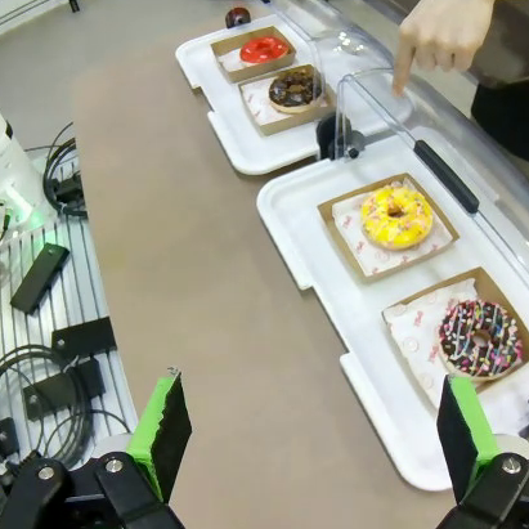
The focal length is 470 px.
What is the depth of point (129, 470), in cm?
9.1
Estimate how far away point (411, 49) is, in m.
0.409
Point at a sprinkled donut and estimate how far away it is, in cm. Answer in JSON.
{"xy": [480, 341], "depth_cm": 48.1}
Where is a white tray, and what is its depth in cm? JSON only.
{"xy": [398, 406], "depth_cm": 48.0}
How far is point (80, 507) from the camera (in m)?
0.087
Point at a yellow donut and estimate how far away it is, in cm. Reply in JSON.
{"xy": [398, 215], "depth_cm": 60.1}
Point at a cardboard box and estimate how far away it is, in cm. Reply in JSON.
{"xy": [326, 209], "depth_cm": 62.8}
